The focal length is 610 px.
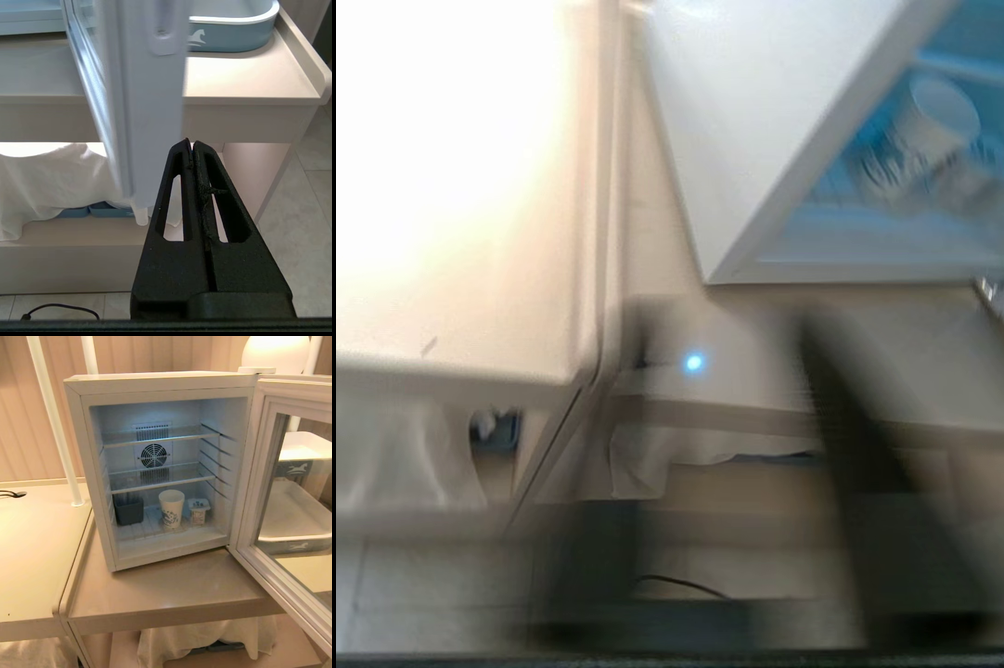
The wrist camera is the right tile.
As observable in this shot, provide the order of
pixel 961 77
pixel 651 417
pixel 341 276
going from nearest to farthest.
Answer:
pixel 341 276
pixel 651 417
pixel 961 77

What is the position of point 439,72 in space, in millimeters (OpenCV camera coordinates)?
(-220, -249, 582)

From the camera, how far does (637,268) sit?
0.56 meters

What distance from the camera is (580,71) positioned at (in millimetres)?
647

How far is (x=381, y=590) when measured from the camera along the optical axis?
110.2cm

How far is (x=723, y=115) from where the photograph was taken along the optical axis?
1.641 feet

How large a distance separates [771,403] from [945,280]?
0.27 meters

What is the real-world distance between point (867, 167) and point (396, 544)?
1052 millimetres

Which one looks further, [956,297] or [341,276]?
[956,297]

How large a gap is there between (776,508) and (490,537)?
1.671 feet

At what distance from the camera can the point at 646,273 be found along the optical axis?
556 mm

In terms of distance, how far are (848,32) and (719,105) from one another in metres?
0.16

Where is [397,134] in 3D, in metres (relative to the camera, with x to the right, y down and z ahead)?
(-0.238, -0.174, 0.533)

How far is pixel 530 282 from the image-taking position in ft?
1.66

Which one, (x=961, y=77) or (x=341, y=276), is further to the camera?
(x=961, y=77)

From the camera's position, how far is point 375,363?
0.44 metres

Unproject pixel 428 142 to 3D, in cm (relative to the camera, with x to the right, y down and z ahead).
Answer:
(-21.3, -16.8, 53.9)

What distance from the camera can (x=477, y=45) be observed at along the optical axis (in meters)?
0.61

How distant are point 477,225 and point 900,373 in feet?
1.39

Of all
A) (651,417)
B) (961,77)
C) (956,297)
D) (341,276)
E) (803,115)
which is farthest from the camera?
(956,297)

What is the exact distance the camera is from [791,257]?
55.7 cm

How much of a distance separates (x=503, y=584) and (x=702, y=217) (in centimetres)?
91.7

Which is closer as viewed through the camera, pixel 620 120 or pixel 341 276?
pixel 341 276
